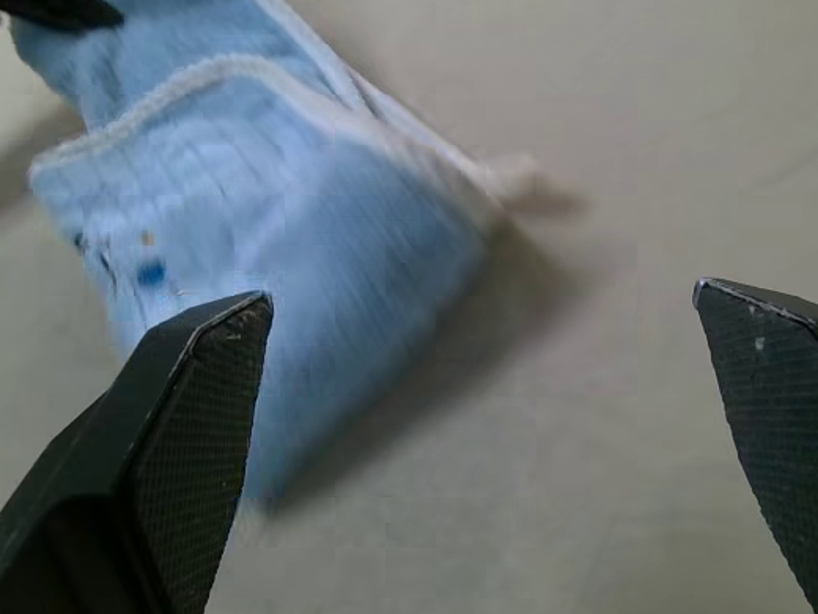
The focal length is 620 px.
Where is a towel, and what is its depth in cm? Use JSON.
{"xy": [263, 208], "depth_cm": 20.2}
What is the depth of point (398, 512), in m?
0.153
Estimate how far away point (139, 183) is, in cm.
24.0
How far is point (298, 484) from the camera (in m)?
0.169
